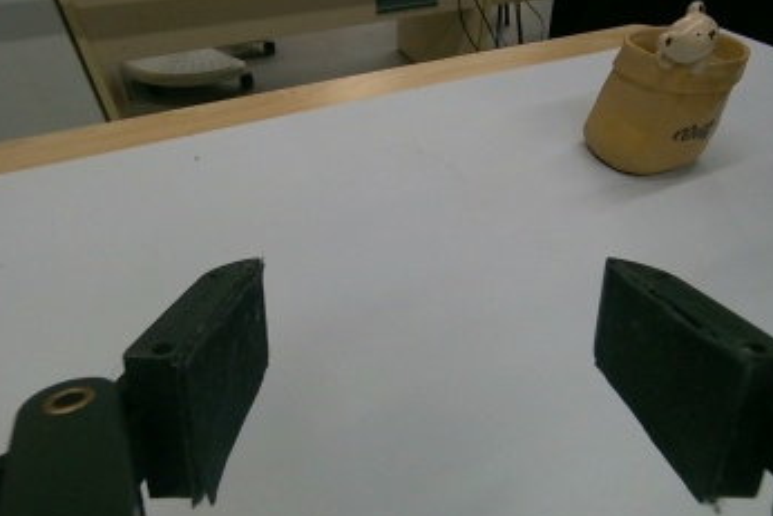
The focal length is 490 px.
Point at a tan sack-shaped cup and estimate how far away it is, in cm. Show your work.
Position in the image: (653, 121)
Opposite edges: (611, 73), (718, 124)
Size in the image = sqrt((718 - 611)**2 + (124 - 73)**2) = 119 px
True size ~ 7.7 cm
Distance = focal length * true size / size in the image = 490 * 7.7 / 119 = 31.7 cm
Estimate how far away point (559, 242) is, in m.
0.286
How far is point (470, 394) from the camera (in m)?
0.213
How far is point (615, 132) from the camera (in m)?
0.328
